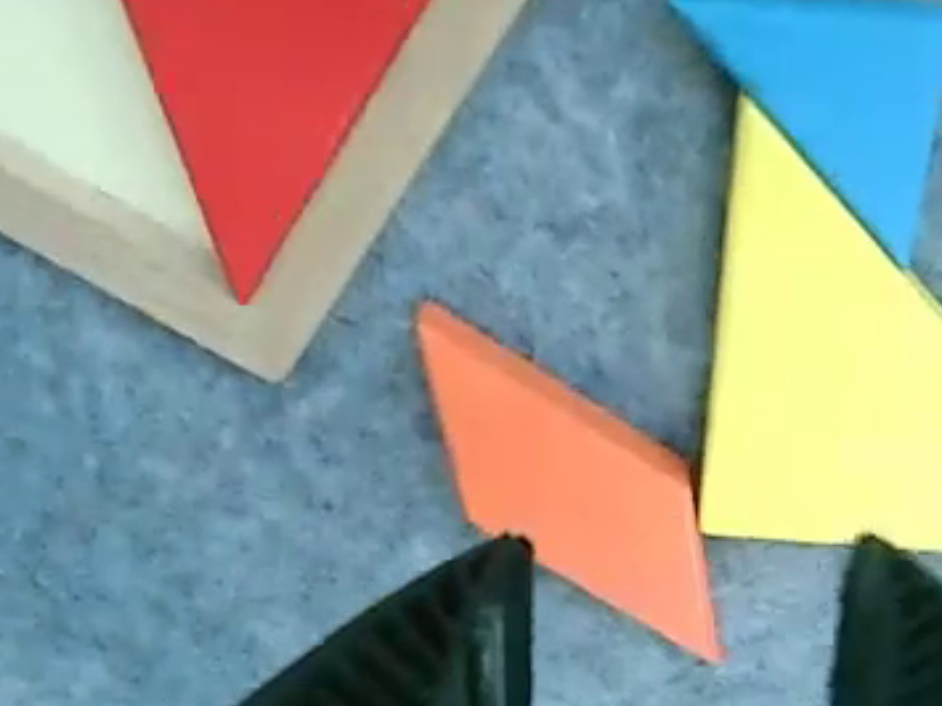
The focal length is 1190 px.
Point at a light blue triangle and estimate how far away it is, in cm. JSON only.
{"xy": [845, 80], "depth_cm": 14.7}
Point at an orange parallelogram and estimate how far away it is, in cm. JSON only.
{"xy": [579, 481], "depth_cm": 17.6}
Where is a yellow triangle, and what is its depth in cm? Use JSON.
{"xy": [871, 388], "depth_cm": 16.5}
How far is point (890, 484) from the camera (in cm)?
17.2
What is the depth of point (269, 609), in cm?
20.2
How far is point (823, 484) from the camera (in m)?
0.173
